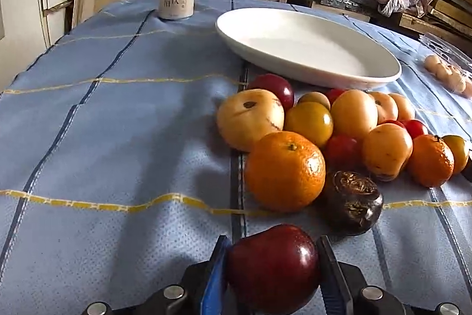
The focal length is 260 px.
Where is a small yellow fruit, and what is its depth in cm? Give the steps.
Position in the image: (309, 120)
Edges: (289, 110), (332, 131)
Span in pixels = √((332 − 289)² + (131 − 110)²) = 48 px
Actual span ≈ 3.5 cm
Depth = focal length × actual span / span in pixels = 260 × 3.5 / 48 = 19.0 cm
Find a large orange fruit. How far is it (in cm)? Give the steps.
Position in the image: (285, 167)
Edges: (245, 163), (324, 179)
Span in pixels = √((324 − 245)² + (179 − 163)²) = 81 px
Actual span ≈ 4.4 cm
Depth = focal length × actual span / span in pixels = 260 × 4.4 / 81 = 14.1 cm
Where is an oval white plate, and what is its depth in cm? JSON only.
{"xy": [309, 48], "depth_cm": 35.9}
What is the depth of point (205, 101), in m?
0.226
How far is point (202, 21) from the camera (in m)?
0.392
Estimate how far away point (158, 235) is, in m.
0.134
